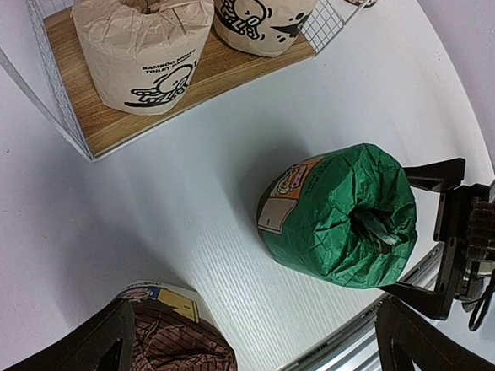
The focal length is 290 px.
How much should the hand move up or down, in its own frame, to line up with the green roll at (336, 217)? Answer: 2.1cm down.
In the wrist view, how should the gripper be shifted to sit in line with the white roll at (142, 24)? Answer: 7.4cm left and 10.6cm up.
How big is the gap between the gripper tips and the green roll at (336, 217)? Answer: Roughly 11.2cm.
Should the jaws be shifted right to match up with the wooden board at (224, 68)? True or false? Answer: False.
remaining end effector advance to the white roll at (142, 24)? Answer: Roughly 12.1cm.
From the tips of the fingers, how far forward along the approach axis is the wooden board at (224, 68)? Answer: Roughly 25.7cm.
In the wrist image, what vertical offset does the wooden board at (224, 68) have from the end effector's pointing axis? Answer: 6.1cm up.
